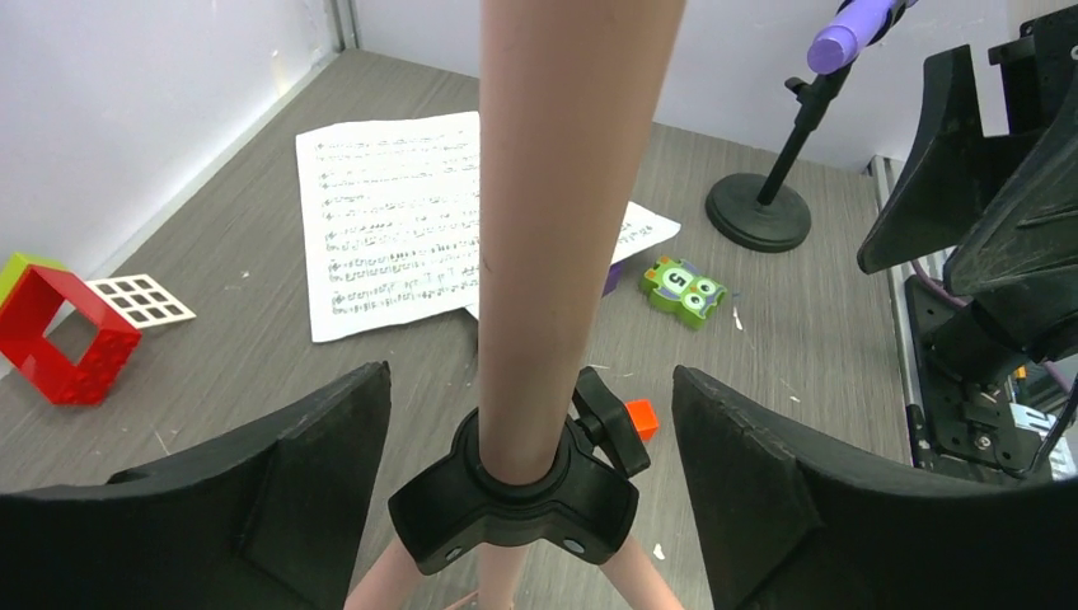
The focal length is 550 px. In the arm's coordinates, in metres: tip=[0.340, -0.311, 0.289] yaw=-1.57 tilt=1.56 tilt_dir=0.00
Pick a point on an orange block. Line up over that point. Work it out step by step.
Orange block: at (648, 418)
Where the gripper would land: (512, 595)
Error right in the image ≈ 0.100 m
Error up in the image ≈ 0.119 m
Image right, in the arm's axes = (cos(yaw), sin(yaw)) = (cos(-1.57), sin(-1.57)) = (0.001, -1.000)
Image up, in the arm's axes = (-sin(yaw), cos(yaw)) = (1.000, 0.001)
Move = error right × image right + error up × image up = 0.100 × (0.001, -1.000) + 0.119 × (1.000, 0.001) = (0.119, -0.100) m
Target = tip + move = (0.340, -0.311) + (0.119, -0.100) = (0.459, -0.411) m
Distance to move = √(0.119² + (-0.100)²) = 0.155 m
Lined up already (within 0.02 m)? 0.155 ≥ 0.02, so no
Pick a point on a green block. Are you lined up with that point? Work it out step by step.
Green block: at (687, 295)
Where the gripper would land: (512, 595)
Error right in the image ≈ 0.152 m
Error up in the image ≈ 0.247 m
Image right, in the arm's axes = (cos(yaw), sin(yaw)) = (cos(-1.57), sin(-1.57)) = (0.001, -1.000)
Image up, in the arm's axes = (-sin(yaw), cos(yaw)) = (1.000, 0.001)
Move = error right × image right + error up × image up = 0.152 × (0.001, -1.000) + 0.247 × (1.000, 0.001) = (0.247, -0.152) m
Target = tip + move = (0.340, -0.311) + (0.247, -0.152) = (0.587, -0.463) m
Distance to move = √(0.247² + (-0.152)²) = 0.290 m
Lined up (within 0.02 m)? 0.290 ≥ 0.02, so no
